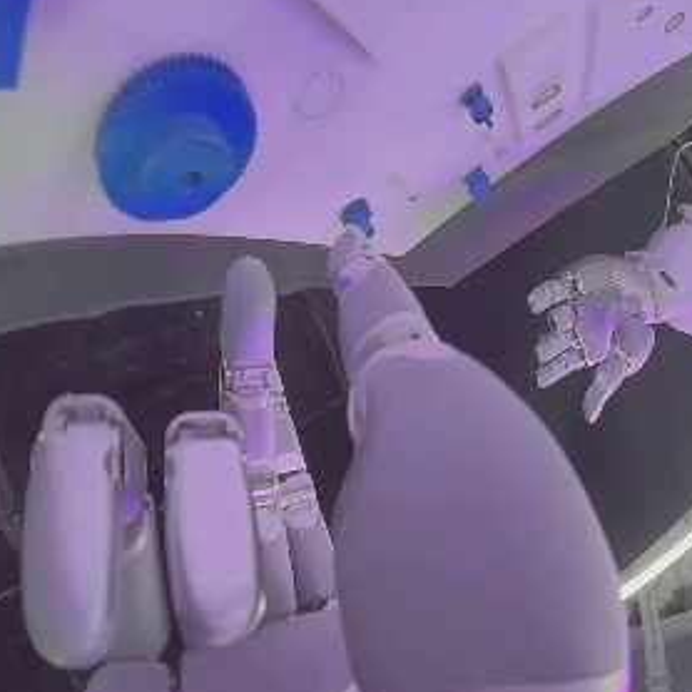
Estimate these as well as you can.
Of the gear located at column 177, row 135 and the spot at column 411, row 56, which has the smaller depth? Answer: Between the gear located at column 177, row 135 and the spot at column 411, row 56, the one more in the foreground is the gear located at column 177, row 135.
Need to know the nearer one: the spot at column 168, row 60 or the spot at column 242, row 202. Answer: Of the spot at column 168, row 60 and the spot at column 242, row 202, nearest the camera position is the spot at column 168, row 60.
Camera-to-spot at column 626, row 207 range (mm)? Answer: In camera coordinates, the spot at column 626, row 207 has a depth of 604 millimetres.
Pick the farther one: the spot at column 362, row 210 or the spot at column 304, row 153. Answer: Given the spot at column 362, row 210 and the spot at column 304, row 153, the farther one from the lens is the spot at column 362, row 210.
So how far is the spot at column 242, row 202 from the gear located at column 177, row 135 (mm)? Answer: Between the spot at column 242, row 202 and the gear located at column 177, row 135, the distance is 79 millimetres.
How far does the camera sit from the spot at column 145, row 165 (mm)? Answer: Along the camera's viewing axis, the spot at column 145, row 165 is 100 millimetres out.
